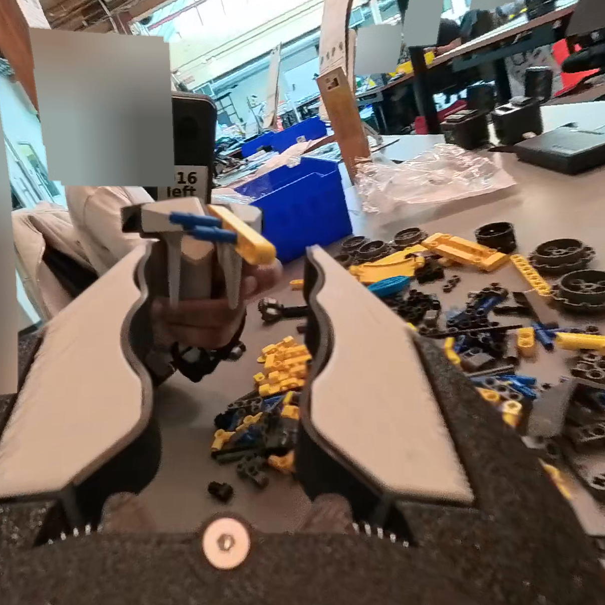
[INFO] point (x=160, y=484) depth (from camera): 11.0 inches.
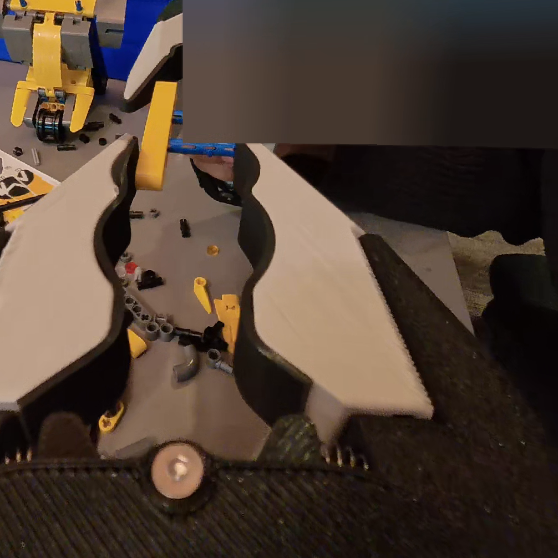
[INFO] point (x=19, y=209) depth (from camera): 11.6 inches.
